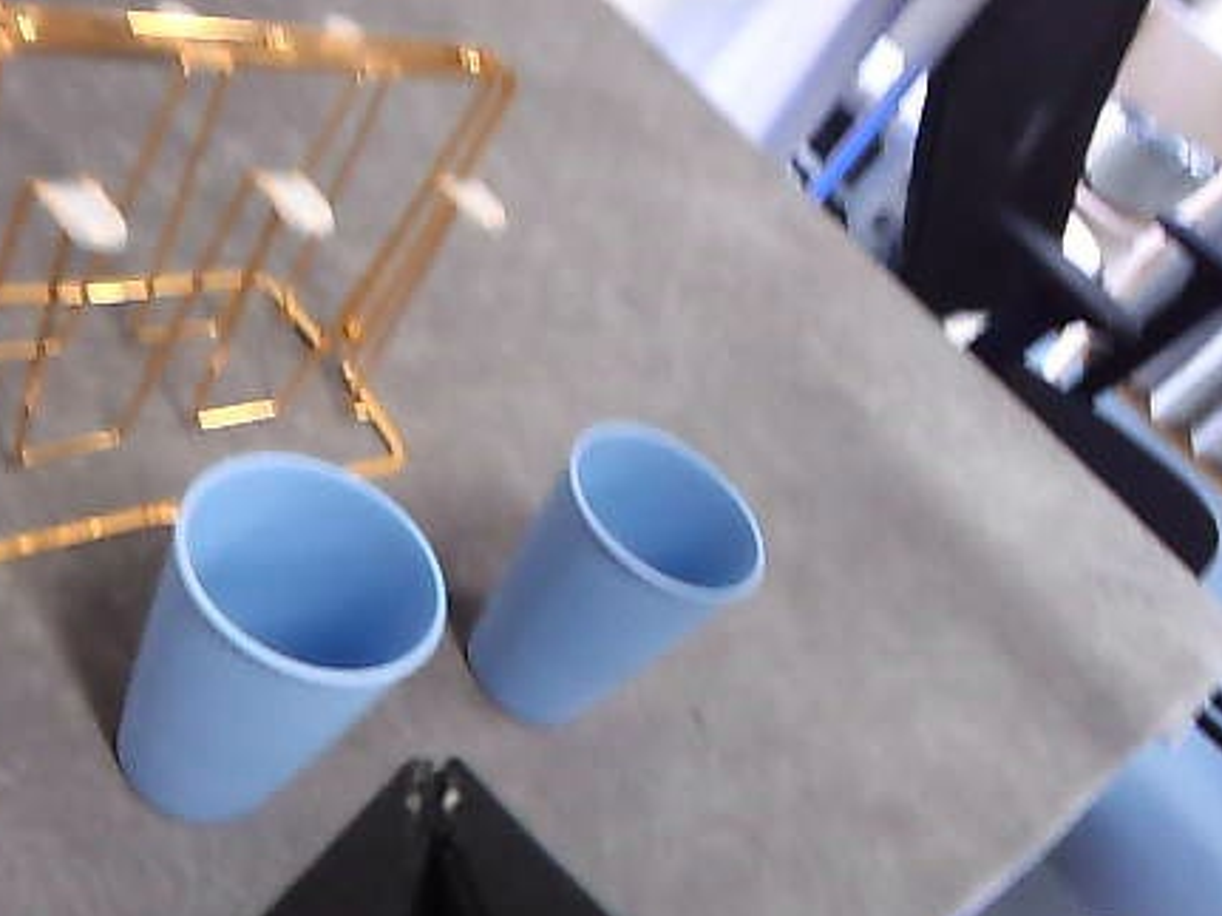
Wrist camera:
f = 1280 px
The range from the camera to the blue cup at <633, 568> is 45 cm.
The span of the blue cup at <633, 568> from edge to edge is 7 cm.
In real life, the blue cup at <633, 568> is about 12 cm long.
